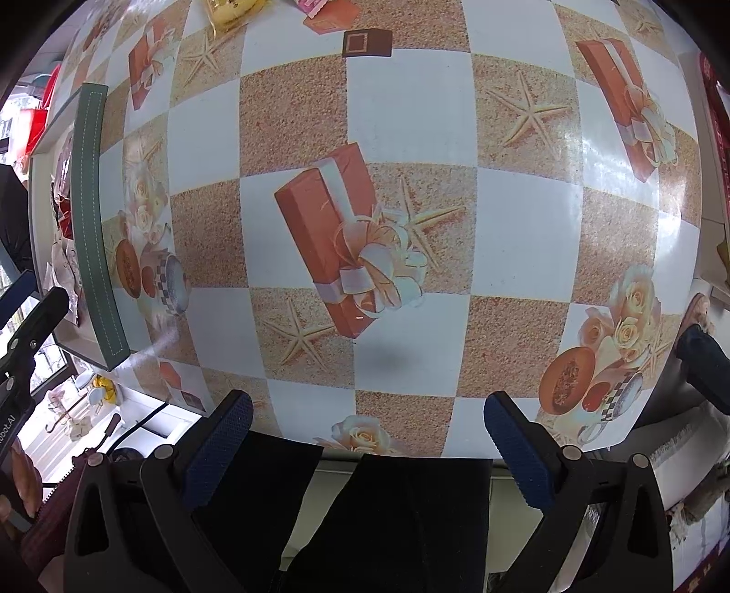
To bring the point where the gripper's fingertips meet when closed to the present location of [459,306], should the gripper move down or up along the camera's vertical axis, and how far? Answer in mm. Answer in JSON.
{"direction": "up", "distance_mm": 39}

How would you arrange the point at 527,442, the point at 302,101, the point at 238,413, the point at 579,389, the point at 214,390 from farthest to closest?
the point at 214,390 > the point at 579,389 > the point at 302,101 > the point at 238,413 > the point at 527,442

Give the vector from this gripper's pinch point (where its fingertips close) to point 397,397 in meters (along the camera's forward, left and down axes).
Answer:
(0.041, -0.017, 0.017)

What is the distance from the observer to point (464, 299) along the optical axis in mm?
141

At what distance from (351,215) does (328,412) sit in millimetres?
129

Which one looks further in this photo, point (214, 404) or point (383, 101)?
point (214, 404)

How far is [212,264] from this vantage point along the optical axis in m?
0.157

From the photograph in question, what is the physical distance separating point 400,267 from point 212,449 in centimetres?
11.6

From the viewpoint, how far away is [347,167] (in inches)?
4.90

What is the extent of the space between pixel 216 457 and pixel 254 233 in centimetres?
11.8

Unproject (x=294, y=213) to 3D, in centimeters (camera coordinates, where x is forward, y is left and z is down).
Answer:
(13.8, 3.9, -5.1)

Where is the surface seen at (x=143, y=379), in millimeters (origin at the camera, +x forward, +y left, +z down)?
(225, 243, 73)

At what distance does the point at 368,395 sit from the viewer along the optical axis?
0.569 ft

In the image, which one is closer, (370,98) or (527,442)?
(527,442)

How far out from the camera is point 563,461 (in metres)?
0.057

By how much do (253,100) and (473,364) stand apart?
198mm

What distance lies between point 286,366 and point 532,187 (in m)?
0.178

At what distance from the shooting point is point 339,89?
0.353 ft

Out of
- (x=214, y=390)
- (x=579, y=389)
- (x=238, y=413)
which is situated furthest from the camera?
(x=214, y=390)

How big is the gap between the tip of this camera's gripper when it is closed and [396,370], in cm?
3.8

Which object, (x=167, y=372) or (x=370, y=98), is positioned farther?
(x=167, y=372)

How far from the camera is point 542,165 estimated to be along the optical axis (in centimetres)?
10.6

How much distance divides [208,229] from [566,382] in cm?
24.7

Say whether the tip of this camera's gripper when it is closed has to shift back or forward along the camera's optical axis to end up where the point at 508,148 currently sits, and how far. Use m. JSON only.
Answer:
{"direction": "back", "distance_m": 0.022}

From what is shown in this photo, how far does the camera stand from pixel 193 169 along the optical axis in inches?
5.28

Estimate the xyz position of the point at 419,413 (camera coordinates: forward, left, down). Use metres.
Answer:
(0.173, -0.034, 0.066)

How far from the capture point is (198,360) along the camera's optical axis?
0.191 m
